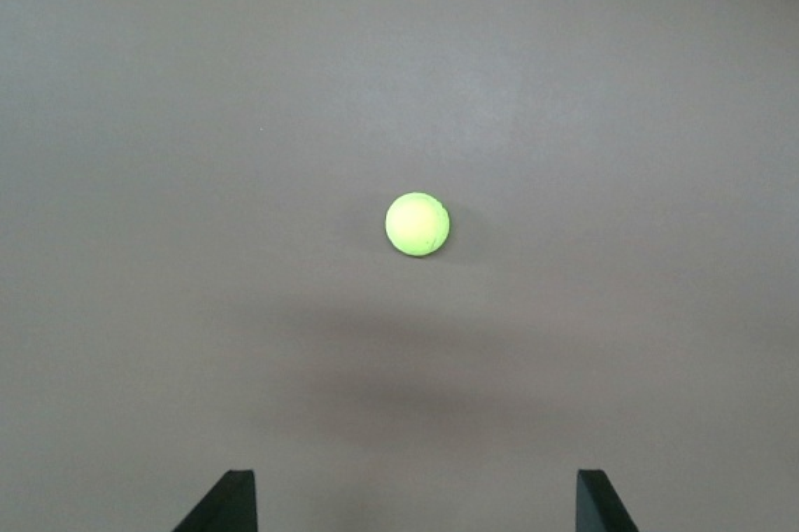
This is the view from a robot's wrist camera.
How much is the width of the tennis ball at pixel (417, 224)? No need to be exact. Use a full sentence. The real-world width of the tennis ball at pixel (417, 224) is close to 0.07m.
